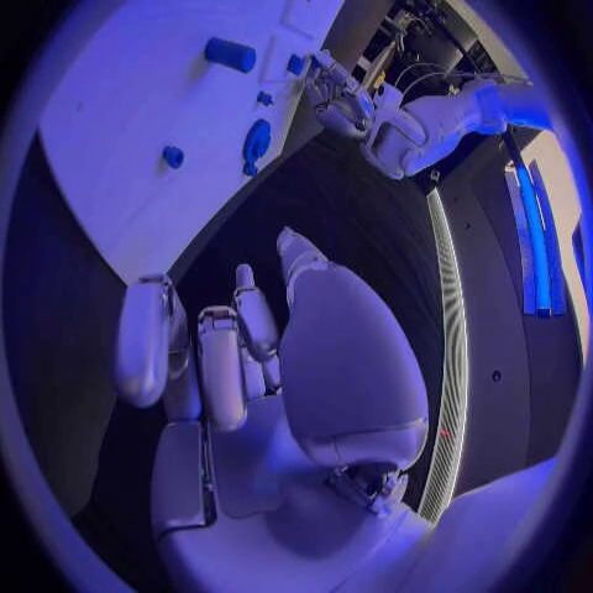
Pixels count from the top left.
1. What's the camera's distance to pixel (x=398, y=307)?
106.7 centimeters.
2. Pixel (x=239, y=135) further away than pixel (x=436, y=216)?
No.
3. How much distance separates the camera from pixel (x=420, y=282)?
129.4 centimeters.
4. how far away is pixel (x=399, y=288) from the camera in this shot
112.1 centimeters.
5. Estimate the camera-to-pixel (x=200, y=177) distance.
16.1 centimeters.
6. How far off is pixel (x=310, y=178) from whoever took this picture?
99.9 centimeters.
